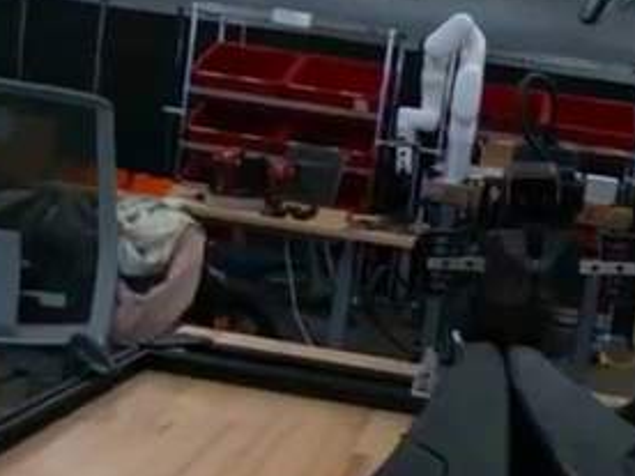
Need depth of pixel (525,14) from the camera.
4.65 meters.
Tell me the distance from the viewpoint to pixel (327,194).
3.52 meters.
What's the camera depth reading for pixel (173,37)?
4.49 meters.
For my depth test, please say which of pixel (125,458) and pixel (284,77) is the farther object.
Pixel (284,77).
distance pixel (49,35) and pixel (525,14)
2.82 meters.
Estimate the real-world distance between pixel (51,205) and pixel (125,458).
1.59 meters.
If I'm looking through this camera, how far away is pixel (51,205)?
2.09 meters.
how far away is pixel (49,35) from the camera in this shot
4.55 meters.
